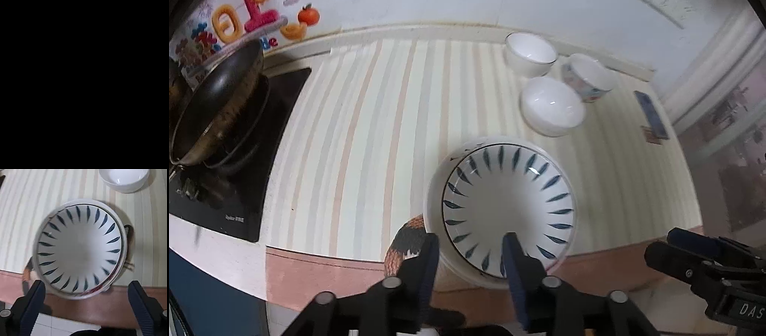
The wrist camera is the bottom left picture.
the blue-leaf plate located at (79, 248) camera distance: 0.320 meters
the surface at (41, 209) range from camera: 0.411 meters
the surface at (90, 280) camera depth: 0.287 meters
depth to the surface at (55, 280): 0.305 meters
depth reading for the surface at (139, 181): 0.272 meters
